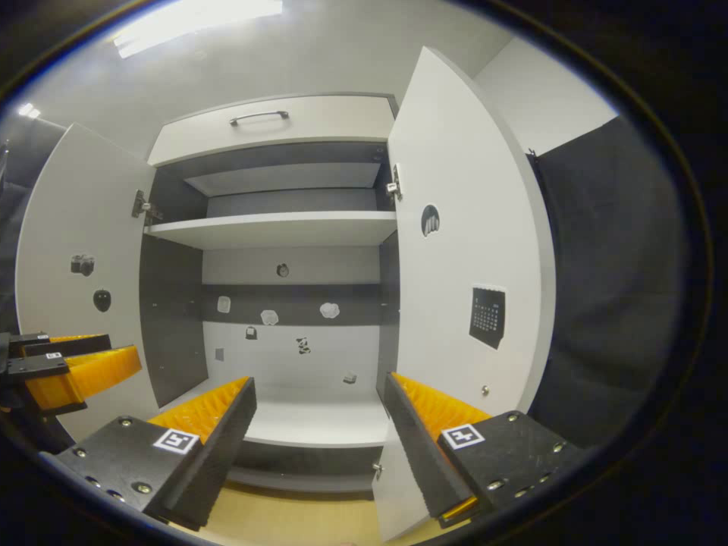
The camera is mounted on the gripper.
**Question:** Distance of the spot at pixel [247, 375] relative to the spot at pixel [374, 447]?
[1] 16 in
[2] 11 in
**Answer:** 1

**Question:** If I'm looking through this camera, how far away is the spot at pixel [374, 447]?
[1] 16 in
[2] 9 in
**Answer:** 1

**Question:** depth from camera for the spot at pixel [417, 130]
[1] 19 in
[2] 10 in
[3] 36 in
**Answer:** 2

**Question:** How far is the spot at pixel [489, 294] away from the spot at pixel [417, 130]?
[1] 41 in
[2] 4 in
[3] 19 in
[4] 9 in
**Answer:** 4

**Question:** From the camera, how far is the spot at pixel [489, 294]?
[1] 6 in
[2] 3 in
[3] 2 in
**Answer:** 1

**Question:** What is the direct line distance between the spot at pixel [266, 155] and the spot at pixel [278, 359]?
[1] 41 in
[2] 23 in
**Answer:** 2

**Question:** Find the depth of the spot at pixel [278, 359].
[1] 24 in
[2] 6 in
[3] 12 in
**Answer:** 1

